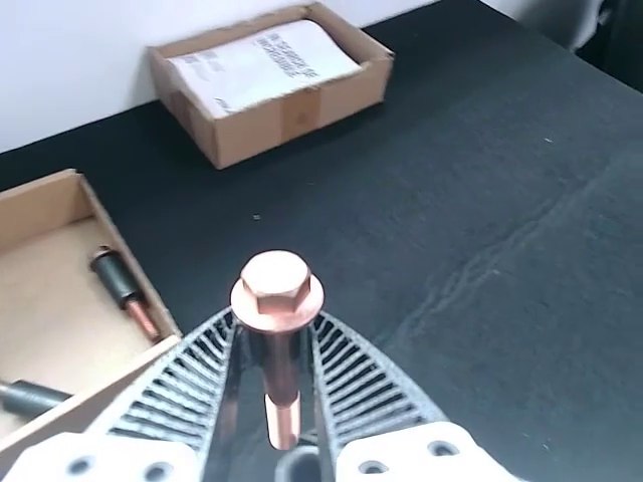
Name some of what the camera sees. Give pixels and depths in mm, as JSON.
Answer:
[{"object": "copper bolt", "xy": [276, 302], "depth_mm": 107}]

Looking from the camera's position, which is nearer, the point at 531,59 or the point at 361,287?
the point at 361,287

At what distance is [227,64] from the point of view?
0.42 metres

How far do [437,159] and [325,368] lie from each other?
0.37m

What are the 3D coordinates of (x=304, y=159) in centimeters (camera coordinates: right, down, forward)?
(-1.5, -7.6, 42.3)

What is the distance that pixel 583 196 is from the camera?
0.41 m

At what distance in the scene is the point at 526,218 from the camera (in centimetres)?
39.2

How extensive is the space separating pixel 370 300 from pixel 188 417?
25.7 cm

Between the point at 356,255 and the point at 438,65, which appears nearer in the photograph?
the point at 356,255

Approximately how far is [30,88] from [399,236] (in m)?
0.32

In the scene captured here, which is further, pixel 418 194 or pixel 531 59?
pixel 531 59

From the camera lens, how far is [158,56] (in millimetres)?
400

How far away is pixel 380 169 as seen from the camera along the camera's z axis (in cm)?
42.0

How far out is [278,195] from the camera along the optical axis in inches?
15.52

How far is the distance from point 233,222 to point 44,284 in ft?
0.47

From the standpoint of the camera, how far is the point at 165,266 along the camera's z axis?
0.34 meters

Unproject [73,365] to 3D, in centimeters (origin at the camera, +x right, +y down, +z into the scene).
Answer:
(-15.9, 8.0, 29.2)

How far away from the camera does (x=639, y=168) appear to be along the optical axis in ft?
1.44
